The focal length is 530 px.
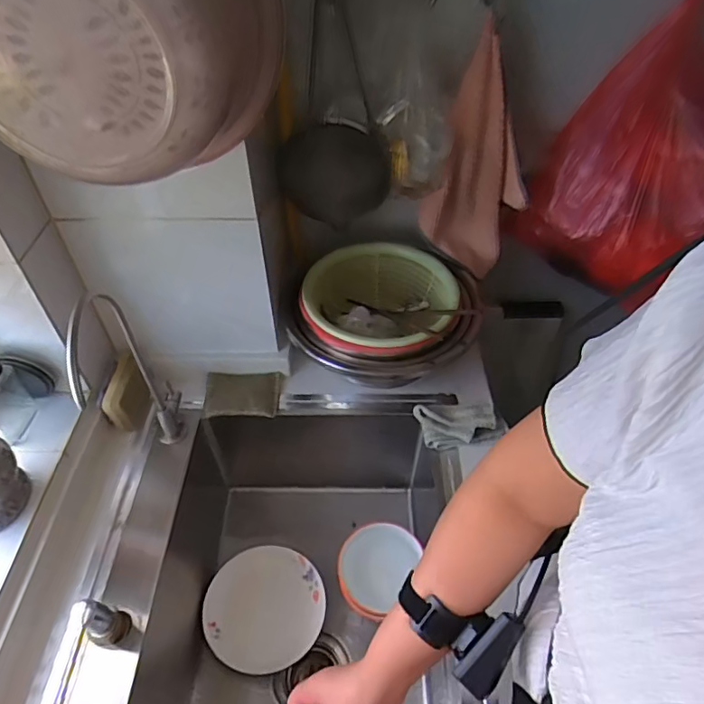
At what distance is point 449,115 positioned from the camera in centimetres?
76.5

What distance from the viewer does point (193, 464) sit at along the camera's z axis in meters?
0.899

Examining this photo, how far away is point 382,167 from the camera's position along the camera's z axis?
0.840 metres

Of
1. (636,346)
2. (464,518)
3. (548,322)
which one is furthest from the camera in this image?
(548,322)

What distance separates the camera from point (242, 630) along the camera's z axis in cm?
77.2

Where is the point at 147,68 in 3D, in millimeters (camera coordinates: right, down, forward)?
(-165, -229, 424)

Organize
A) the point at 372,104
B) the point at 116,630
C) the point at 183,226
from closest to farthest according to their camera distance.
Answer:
1. the point at 116,630
2. the point at 183,226
3. the point at 372,104

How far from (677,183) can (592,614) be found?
699mm

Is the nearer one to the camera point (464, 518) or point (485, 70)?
point (464, 518)

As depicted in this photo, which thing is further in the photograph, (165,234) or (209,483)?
(209,483)

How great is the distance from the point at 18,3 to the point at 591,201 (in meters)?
0.741

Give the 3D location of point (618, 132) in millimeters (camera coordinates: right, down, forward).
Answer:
(376, -310, 740)

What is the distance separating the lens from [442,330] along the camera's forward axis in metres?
0.793

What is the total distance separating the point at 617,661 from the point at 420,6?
0.837 metres

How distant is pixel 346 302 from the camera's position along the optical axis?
923mm

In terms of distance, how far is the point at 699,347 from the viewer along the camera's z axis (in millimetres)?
240

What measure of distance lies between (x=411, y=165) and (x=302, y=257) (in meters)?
0.237

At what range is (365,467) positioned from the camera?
100.9cm

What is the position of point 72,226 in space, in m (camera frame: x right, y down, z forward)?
(-0.360, -0.162, 0.678)

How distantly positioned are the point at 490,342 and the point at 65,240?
79.9cm

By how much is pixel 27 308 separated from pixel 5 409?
141mm

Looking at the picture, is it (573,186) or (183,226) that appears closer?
(183,226)

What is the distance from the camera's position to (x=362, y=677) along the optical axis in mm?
472
